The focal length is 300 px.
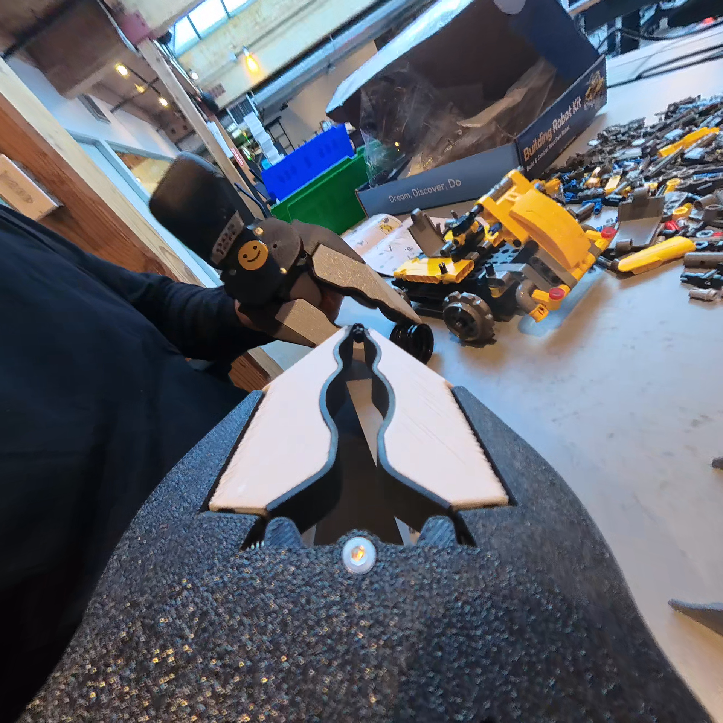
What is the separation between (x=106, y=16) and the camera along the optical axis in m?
3.33

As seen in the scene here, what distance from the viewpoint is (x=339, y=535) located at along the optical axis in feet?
0.55

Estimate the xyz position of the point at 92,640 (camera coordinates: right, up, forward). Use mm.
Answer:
(-40, -41, 45)

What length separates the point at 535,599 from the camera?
47mm

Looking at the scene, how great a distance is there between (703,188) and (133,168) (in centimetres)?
646.3

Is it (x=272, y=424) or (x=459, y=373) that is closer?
(x=272, y=424)

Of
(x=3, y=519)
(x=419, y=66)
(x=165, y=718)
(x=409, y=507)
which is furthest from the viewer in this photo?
(x=419, y=66)

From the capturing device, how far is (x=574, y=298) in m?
0.20

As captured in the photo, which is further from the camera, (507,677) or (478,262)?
(478,262)

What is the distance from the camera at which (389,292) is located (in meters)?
0.23

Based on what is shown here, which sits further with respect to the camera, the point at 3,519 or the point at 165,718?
the point at 3,519

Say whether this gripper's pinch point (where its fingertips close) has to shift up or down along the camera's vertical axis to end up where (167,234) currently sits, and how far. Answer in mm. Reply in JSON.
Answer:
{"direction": "up", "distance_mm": 1757}

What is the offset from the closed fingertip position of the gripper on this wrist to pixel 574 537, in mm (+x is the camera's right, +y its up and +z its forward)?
(41, -48, -94)

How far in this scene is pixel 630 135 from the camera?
0.33m

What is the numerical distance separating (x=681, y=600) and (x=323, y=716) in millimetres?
124

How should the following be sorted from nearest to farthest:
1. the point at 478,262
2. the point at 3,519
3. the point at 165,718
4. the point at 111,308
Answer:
the point at 165,718, the point at 3,519, the point at 478,262, the point at 111,308

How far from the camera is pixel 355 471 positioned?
0.19 meters

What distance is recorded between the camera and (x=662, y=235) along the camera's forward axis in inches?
8.03

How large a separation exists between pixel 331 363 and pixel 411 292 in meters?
0.18

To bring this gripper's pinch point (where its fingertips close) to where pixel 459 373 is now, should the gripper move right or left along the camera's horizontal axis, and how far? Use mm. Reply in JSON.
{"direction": "right", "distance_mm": 67}

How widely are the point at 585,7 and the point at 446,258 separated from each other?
242.7 cm

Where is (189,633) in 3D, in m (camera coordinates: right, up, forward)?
(-0.024, -0.038, 0.043)

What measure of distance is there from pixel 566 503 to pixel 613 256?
0.22 m

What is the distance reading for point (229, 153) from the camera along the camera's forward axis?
4.54m

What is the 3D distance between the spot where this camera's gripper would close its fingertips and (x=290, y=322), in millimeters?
102

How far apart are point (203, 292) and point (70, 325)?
170 millimetres

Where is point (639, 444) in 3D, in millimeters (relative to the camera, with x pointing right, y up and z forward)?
(118, -35, 129)
